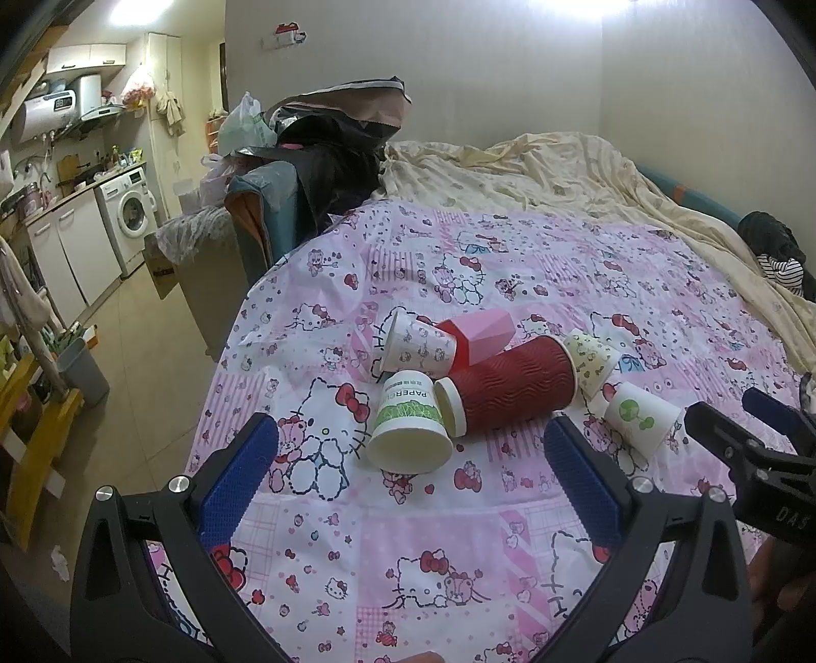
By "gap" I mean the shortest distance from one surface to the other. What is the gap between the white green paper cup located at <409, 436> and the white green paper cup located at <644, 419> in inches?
7.1
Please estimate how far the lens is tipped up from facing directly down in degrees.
49
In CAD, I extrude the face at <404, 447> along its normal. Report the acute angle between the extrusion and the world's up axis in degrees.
76
